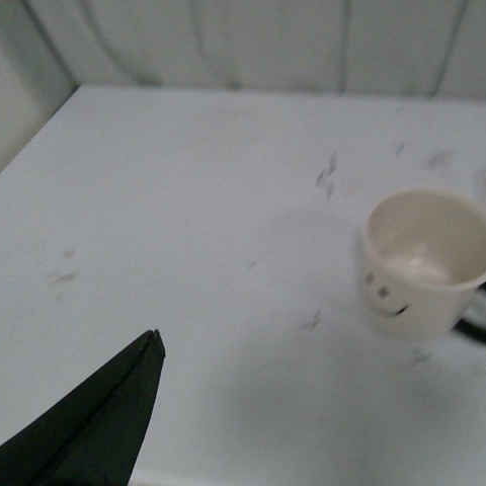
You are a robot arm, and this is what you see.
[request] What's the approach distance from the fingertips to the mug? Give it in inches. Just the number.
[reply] 9.0
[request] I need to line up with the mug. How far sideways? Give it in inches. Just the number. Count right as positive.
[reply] +4.8
